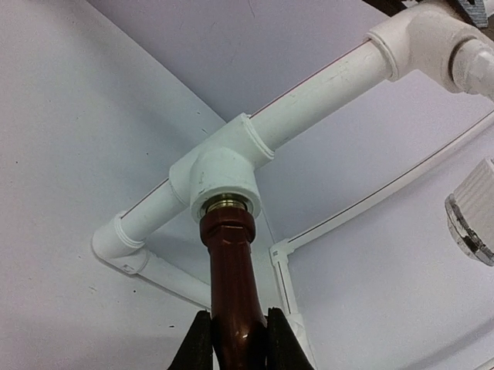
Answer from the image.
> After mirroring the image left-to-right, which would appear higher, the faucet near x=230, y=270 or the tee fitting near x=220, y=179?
The tee fitting
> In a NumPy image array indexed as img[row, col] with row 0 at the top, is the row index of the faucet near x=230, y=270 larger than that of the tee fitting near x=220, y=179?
Yes
